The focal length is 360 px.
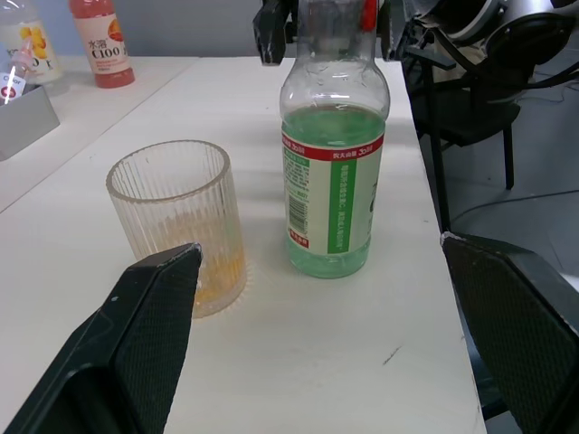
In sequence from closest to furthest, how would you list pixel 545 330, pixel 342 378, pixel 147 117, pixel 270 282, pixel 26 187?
pixel 545 330, pixel 342 378, pixel 270 282, pixel 26 187, pixel 147 117

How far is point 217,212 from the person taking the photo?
19.9 centimetres

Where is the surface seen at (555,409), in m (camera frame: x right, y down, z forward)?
(0.045, 0.033, 0.061)

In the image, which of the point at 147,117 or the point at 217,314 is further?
the point at 147,117

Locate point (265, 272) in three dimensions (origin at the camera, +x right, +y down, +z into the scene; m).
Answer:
(-0.017, 0.039, 0.253)

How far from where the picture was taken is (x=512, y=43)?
28.4 cm

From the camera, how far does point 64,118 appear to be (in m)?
0.499

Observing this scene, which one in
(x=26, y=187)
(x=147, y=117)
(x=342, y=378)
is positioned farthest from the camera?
(x=147, y=117)

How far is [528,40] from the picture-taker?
27.8 centimetres

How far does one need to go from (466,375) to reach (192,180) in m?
0.199

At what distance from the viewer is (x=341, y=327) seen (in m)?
0.215

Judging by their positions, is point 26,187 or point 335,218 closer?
point 335,218

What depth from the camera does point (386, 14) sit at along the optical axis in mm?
188

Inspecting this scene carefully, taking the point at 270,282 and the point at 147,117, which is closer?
the point at 270,282

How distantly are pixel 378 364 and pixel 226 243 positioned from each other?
0.361ft

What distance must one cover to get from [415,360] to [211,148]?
0.171 m

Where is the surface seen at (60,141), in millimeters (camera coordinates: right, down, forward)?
(-288, -96, 446)

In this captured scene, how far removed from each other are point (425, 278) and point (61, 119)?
519 millimetres

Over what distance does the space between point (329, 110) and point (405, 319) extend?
13.2cm

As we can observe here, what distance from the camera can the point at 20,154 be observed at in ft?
1.390

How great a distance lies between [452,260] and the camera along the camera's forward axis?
0.094 metres

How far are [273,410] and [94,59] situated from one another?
596mm

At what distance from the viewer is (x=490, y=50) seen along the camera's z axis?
0.298m
